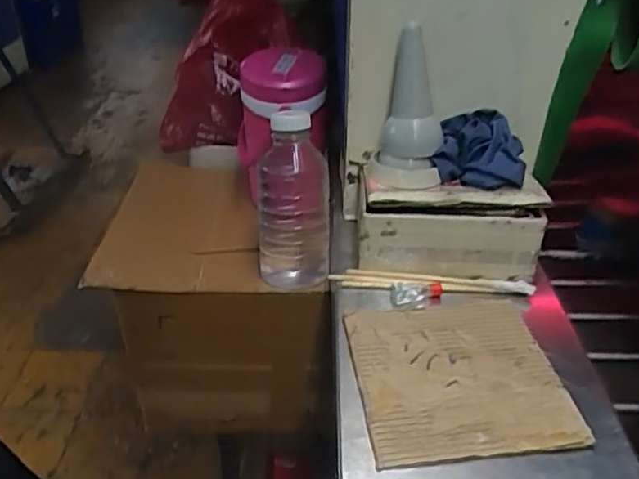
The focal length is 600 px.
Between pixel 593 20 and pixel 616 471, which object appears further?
pixel 593 20

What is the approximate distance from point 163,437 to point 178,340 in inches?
27.50

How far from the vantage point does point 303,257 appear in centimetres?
76.8

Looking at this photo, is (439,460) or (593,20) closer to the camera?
(439,460)

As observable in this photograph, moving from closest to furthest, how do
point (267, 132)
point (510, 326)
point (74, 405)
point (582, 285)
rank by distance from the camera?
point (510, 326) < point (582, 285) < point (267, 132) < point (74, 405)

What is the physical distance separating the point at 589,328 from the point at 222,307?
45.3 centimetres

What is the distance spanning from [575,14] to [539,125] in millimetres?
133

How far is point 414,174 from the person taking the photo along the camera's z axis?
63.7 centimetres

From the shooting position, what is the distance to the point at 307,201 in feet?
2.452

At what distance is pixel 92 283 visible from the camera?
2.543 ft

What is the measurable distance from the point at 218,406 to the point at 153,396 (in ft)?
0.324

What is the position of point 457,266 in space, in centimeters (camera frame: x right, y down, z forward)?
(15.1, 2.9, 65.3)

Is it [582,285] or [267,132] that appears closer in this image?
[582,285]

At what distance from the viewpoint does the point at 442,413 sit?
496mm

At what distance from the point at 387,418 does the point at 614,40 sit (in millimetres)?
475

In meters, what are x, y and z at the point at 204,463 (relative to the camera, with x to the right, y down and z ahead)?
(-0.265, 0.514, 1.372)

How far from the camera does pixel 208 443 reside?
4.470 feet

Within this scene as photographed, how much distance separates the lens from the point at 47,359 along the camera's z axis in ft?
5.689

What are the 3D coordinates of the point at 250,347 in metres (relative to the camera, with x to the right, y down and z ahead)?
(-0.095, 0.151, 0.829)

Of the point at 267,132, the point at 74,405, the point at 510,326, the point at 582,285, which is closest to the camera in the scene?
the point at 510,326

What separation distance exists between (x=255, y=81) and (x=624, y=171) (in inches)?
23.64

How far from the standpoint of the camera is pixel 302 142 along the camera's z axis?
2.426 ft

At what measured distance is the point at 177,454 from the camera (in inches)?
55.25
